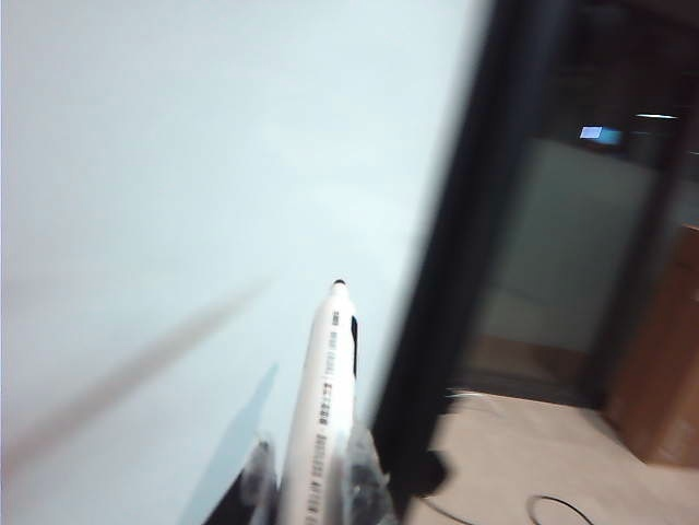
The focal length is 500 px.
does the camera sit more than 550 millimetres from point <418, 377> No.
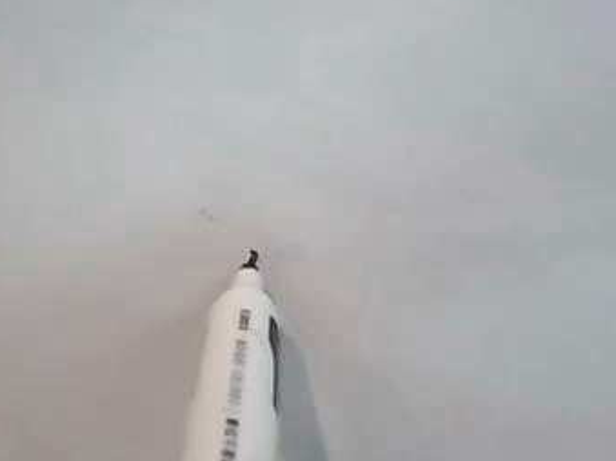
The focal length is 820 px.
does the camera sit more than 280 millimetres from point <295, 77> No.
